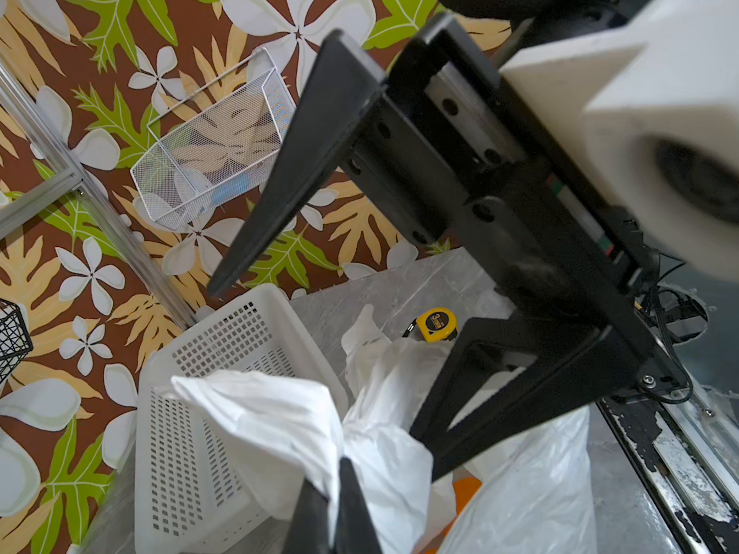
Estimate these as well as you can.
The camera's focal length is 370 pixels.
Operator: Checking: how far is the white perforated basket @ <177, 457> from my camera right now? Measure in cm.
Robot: 50.0 cm
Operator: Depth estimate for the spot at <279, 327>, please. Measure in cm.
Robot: 66.7 cm
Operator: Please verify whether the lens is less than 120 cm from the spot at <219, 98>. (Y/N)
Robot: Y
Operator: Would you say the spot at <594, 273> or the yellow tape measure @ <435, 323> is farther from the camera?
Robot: the yellow tape measure @ <435, 323>
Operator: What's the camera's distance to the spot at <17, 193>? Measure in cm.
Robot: 55.2 cm
